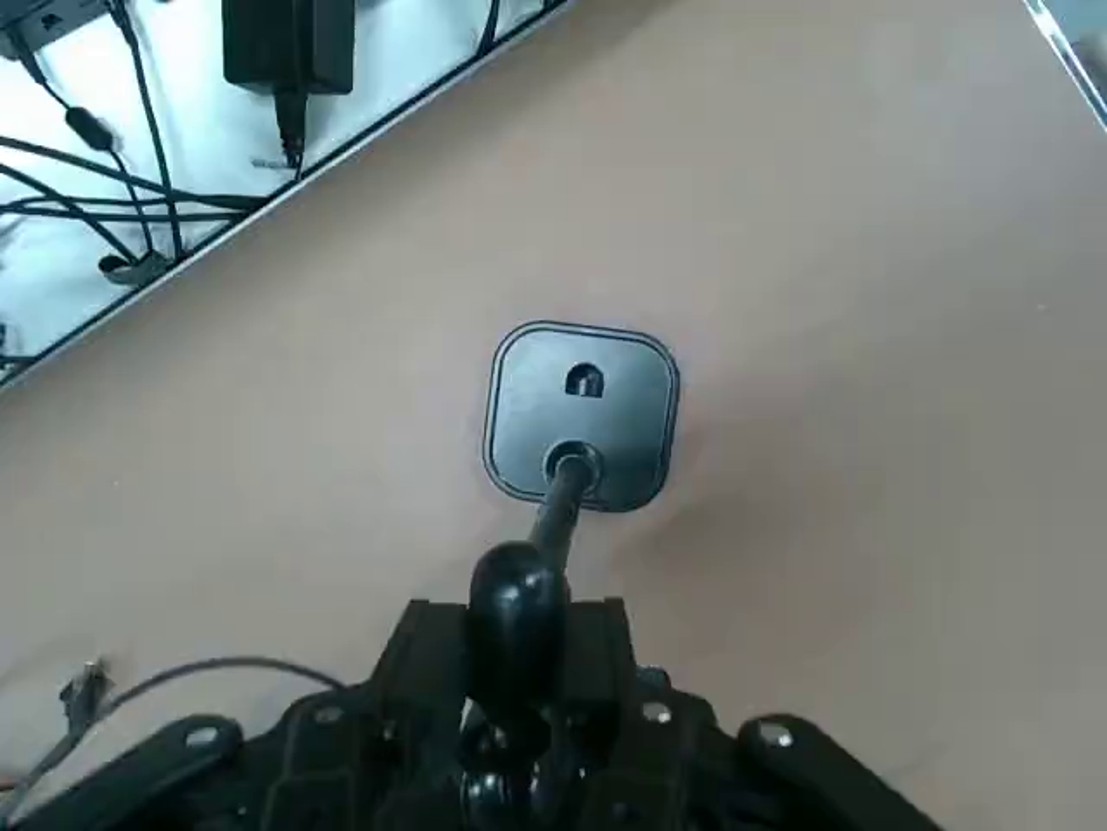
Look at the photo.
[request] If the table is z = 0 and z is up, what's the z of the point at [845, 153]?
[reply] about 0 millimeters
